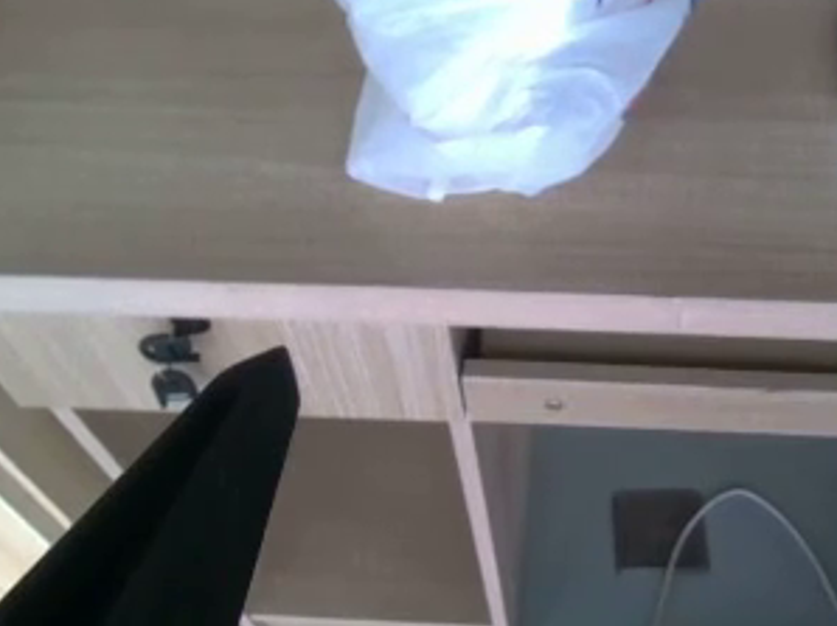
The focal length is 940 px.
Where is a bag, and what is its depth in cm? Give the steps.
Location: (512, 68)
Edges: (361, 54), (675, 35)
Size in the image = sqrt((675 - 361)^2 + (54 - 35)^2) = 315 px
True size: about 14.5 cm
Depth = focal length * true size / size in the image = 940 * 14.5 / 315 = 43.3 cm
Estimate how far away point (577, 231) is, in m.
0.47
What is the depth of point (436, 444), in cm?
108.3
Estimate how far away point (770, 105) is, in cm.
52.9
